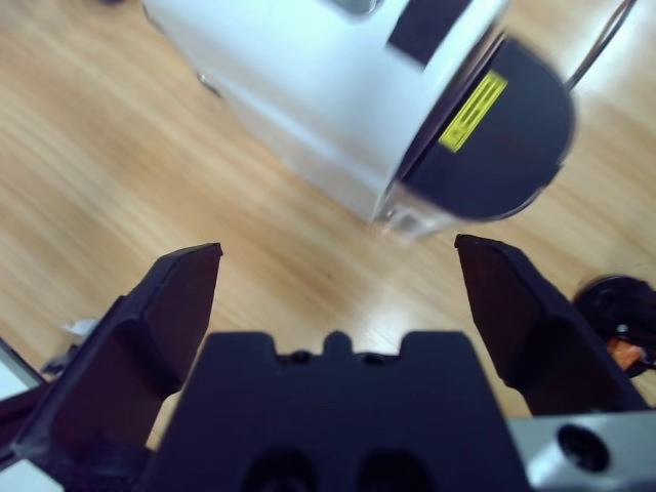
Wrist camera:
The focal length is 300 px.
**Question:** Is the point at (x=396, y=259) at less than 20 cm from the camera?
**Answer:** No.

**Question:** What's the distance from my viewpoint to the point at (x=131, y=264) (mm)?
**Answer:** Looks like 354 mm.

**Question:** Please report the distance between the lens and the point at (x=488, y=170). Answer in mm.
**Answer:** About 169 mm.

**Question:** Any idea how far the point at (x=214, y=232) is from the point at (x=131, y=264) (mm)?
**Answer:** Estimated: 106 mm.

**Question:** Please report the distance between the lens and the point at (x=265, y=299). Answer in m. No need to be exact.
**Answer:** Looks like 0.34 m.

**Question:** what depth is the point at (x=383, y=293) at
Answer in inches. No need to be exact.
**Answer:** The point at (x=383, y=293) sits about 13 in away.

